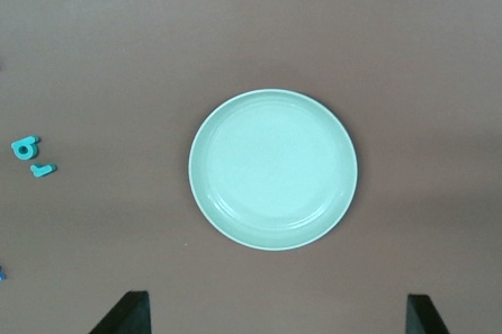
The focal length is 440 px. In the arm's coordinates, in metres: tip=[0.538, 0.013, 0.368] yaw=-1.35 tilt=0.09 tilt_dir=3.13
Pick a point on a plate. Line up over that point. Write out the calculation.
Plate: at (271, 158)
Where the gripper would land: (305, 133)
Gap right in the picture ≈ -0.042 m
Gap up in the picture ≈ -0.031 m
Picture right, in the arm's axes = (cos(yaw), sin(yaw)) = (cos(-1.35), sin(-1.35)) = (0.219, -0.976)
Picture up, in the arm's axes = (-sin(yaw), cos(yaw)) = (0.976, 0.219)
Move = gap right · picture right + gap up · picture up = -0.042 · (0.219, -0.976) + (-0.031) · (0.976, 0.219) = (-0.039, 0.034) m
Target = tip + move = (0.538, 0.013) + (-0.039, 0.034) = (0.499, 0.047) m
Distance to move = √((-0.039)² + 0.034²) = 0.052 m
Lined up before moving (within 0.02 m)? 0.052 ≥ 0.02, so no
